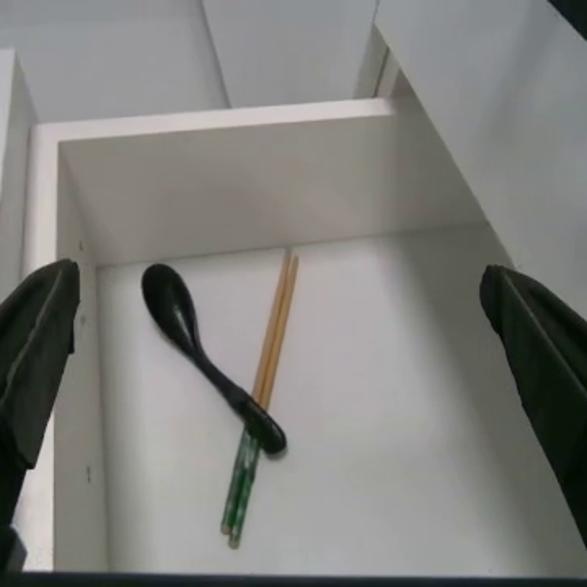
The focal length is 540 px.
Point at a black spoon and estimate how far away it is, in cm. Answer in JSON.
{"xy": [168, 299], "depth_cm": 41.7}
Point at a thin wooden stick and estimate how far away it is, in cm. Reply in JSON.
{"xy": [281, 287], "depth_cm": 44.8}
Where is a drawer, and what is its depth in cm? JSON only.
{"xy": [406, 489], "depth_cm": 36.3}
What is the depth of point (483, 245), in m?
0.49
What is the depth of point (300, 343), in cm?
42.4
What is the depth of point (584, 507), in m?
0.09
